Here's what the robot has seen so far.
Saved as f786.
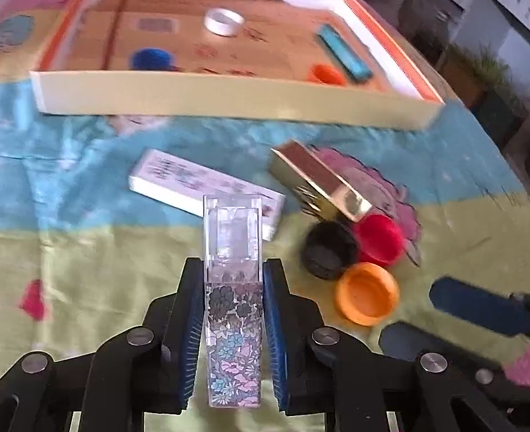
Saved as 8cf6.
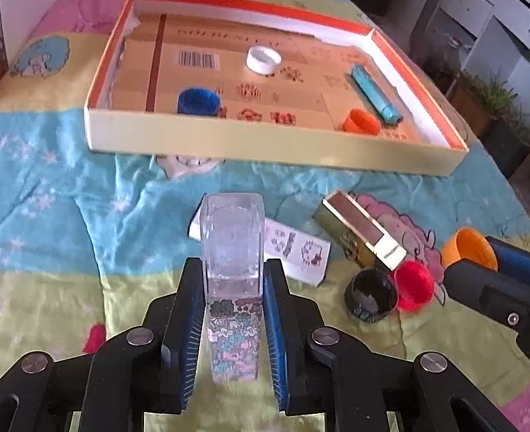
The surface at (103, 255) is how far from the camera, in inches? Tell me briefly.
Close to 6.5 inches.

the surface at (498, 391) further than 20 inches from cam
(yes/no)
No

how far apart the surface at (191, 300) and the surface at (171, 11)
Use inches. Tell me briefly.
Looks like 13.7 inches.

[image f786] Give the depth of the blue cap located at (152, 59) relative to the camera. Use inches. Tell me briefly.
Estimated at 8.7 inches.

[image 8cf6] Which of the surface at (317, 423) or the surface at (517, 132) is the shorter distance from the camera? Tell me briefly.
Should be the surface at (317, 423).

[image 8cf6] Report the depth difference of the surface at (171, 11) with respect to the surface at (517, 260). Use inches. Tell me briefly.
Roughly 7.5 inches.

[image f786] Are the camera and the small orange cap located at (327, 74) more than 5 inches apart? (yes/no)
Yes

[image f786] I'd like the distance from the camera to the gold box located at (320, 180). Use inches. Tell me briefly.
Approximately 7.4 inches.

